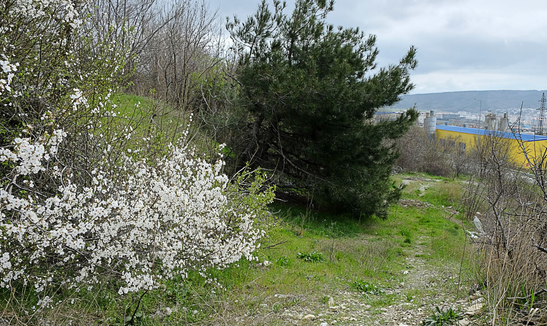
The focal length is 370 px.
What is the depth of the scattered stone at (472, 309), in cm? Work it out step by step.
Opposite edges: (465, 312), (482, 306)
Real size ≈ 17.5 cm
Size in the image = √((482 − 465)² + (312 − 306)²) = 18 px
Distance from the camera = focal length × real size ÷ size in the image = 370 × 17.5 ÷ 18 = 359.7 cm
